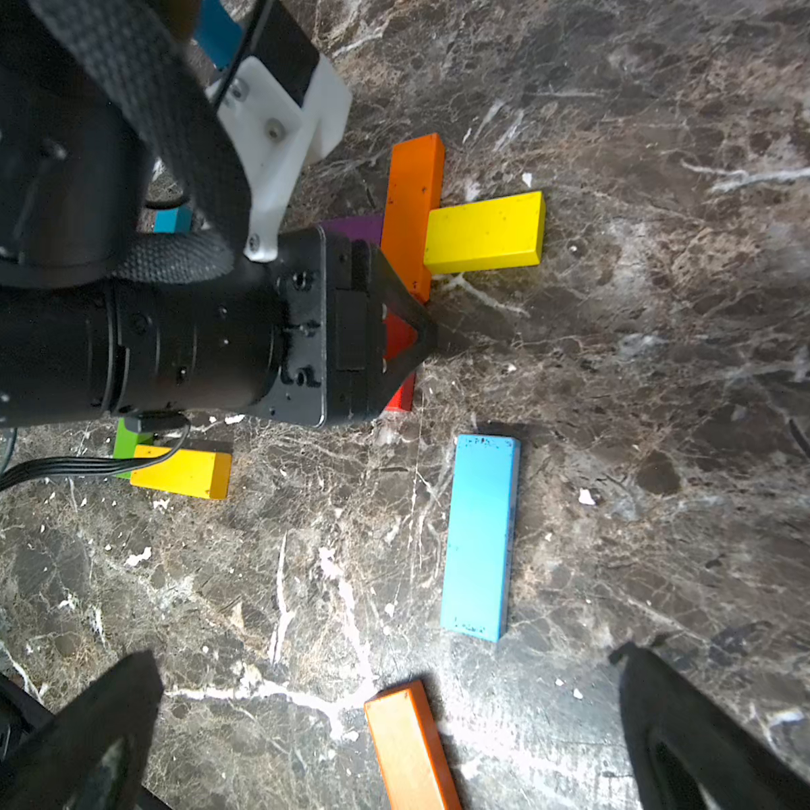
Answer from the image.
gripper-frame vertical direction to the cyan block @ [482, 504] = Down
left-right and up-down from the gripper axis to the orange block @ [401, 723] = Right 0.009 m, down 0.133 m
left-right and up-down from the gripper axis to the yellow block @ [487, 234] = Right 0.053 m, up 0.061 m
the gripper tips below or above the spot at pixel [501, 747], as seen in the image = Above
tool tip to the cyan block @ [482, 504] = 0.129 m
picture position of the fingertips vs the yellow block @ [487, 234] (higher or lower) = Lower
